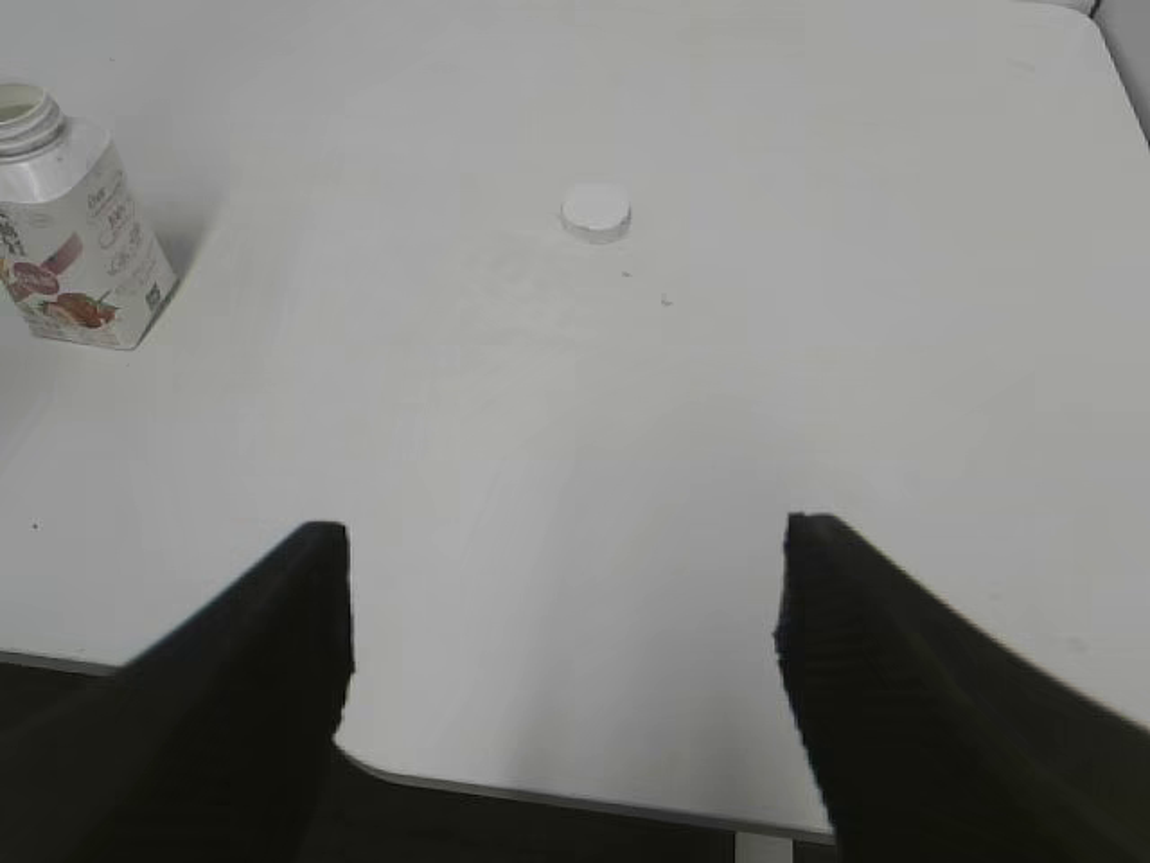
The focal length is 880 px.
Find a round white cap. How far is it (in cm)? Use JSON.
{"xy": [597, 211], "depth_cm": 50.2}
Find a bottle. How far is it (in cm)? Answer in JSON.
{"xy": [85, 270], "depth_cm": 39.3}
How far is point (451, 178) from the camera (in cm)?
51.5
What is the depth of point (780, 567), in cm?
37.5
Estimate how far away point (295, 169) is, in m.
0.511
